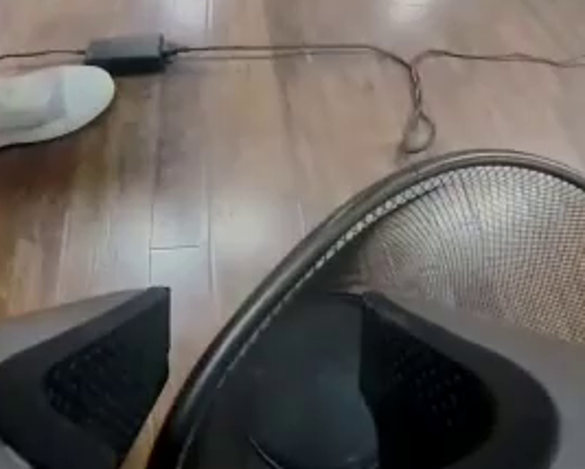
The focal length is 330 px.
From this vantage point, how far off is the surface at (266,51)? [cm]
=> 37cm
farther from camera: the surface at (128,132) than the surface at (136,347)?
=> Yes
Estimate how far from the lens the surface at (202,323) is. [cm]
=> 26cm
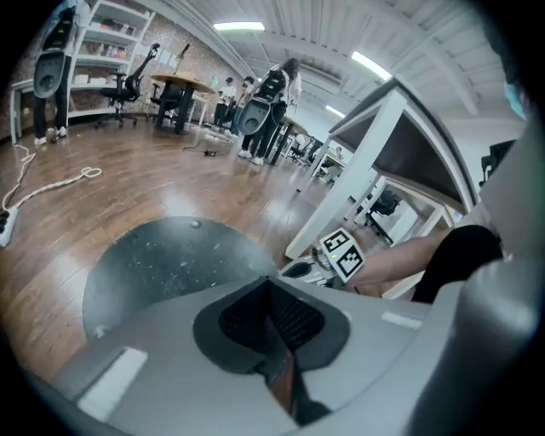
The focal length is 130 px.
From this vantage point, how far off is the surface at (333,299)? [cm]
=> 7cm
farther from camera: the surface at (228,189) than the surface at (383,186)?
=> No
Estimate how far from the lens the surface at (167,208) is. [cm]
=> 45cm
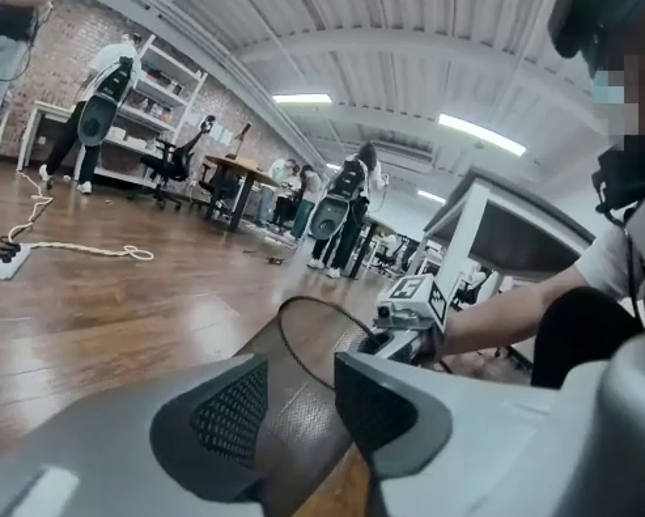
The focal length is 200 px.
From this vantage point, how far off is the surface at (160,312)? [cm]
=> 46cm
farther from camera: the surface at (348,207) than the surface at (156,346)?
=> Yes
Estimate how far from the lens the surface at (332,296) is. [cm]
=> 130cm
